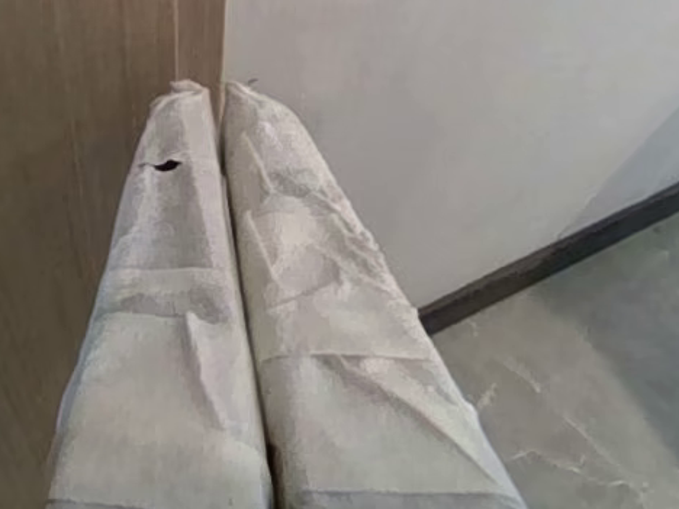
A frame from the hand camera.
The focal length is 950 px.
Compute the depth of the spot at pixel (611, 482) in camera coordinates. 83.2cm
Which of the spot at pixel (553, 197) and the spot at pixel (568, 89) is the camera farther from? The spot at pixel (553, 197)
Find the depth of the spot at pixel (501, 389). 86.0cm
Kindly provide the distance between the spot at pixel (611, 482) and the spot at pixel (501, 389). 10.6cm
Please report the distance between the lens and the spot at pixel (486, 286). 88.1cm
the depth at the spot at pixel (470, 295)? 87.6cm
